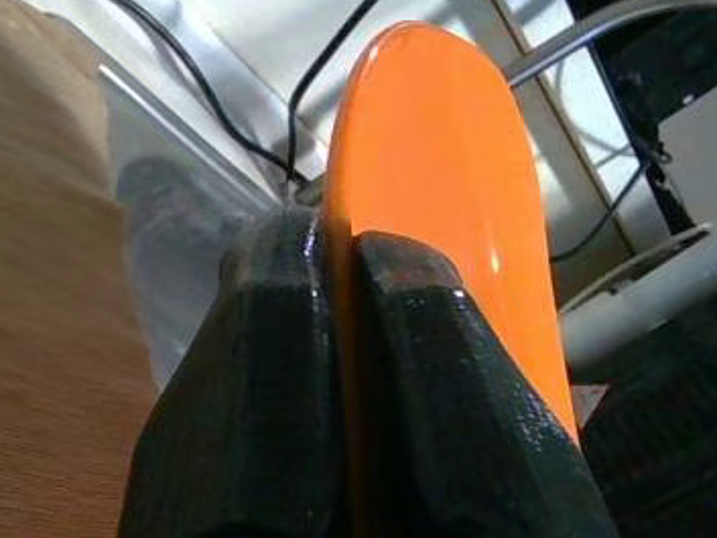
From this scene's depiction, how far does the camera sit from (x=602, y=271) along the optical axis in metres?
0.855

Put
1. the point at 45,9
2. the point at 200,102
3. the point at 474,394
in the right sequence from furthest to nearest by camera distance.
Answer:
the point at 200,102, the point at 45,9, the point at 474,394

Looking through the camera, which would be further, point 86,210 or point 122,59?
point 122,59

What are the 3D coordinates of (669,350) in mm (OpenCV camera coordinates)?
(262, 67, 751)

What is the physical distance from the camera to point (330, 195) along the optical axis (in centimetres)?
10.1

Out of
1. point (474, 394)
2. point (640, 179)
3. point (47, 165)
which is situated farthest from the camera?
point (640, 179)

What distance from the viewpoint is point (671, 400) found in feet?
2.406

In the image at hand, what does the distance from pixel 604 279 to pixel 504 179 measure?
662mm

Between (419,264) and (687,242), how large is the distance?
2.551 ft

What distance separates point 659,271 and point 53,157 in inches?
24.37

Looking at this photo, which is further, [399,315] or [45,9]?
[45,9]

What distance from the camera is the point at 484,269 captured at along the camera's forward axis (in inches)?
7.43

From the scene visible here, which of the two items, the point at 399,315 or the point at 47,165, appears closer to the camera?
the point at 399,315

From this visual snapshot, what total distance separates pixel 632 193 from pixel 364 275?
0.744 m

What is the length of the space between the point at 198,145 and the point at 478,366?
0.422 meters

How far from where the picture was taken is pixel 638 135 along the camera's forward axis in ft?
2.426

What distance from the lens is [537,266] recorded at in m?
0.212

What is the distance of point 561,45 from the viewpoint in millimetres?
553

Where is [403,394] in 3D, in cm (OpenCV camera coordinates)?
(0.3, 1.0, 6.9)

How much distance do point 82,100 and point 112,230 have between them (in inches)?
2.77

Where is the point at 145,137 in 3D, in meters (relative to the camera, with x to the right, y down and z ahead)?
(-0.111, -0.068, 0.417)

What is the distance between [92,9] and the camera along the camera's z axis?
441 millimetres

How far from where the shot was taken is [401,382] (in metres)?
0.070
